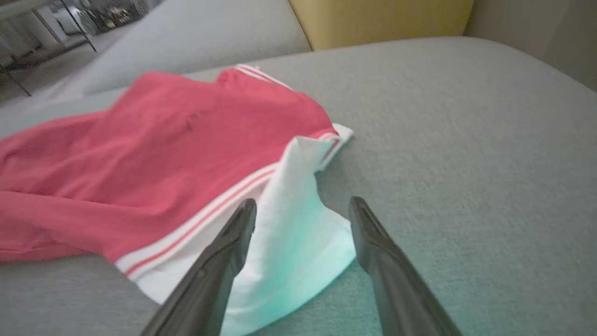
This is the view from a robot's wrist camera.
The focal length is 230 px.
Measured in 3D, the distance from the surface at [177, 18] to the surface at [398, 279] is 0.83 meters.
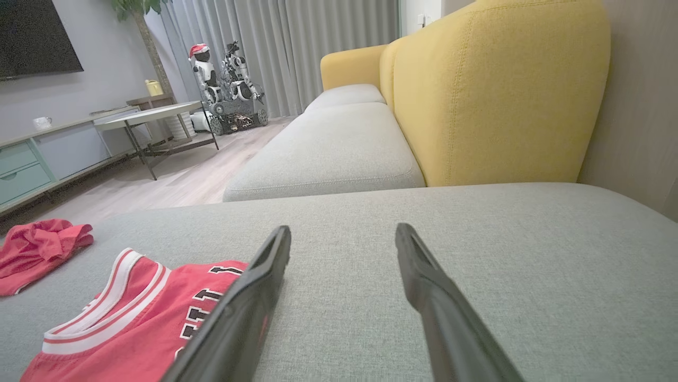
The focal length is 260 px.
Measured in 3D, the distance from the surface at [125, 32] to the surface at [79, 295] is 3.61 meters.
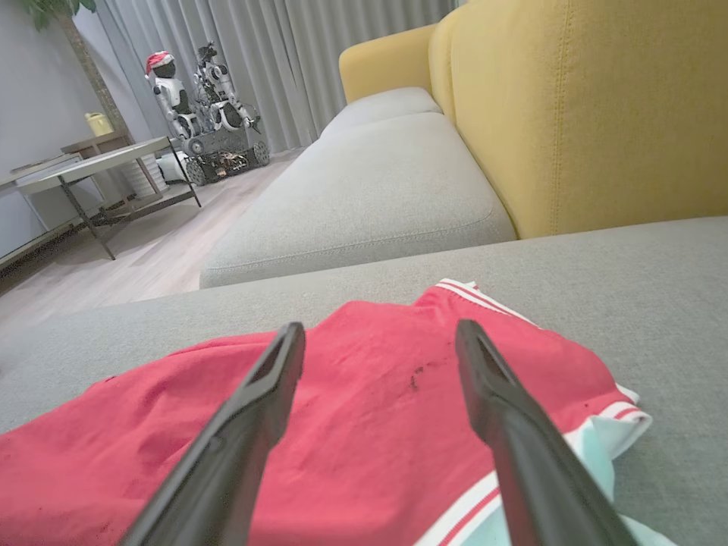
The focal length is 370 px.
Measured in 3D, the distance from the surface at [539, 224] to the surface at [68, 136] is 3.39 meters.
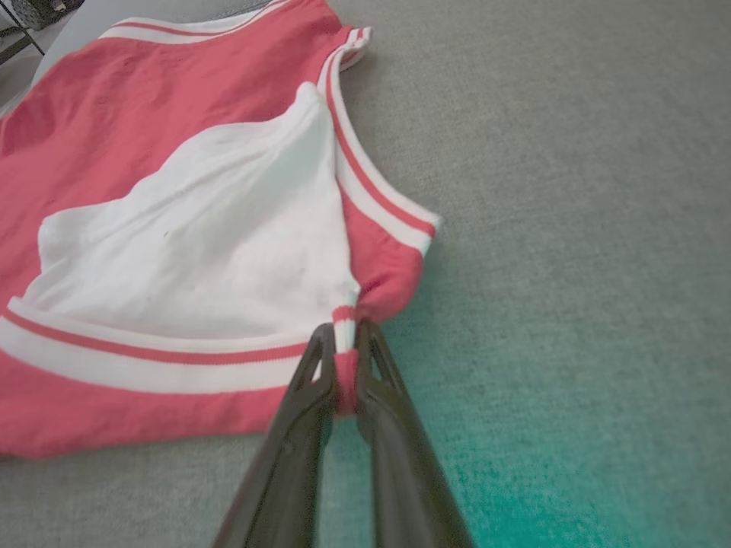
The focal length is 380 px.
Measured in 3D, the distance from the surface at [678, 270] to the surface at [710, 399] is 0.04 meters.
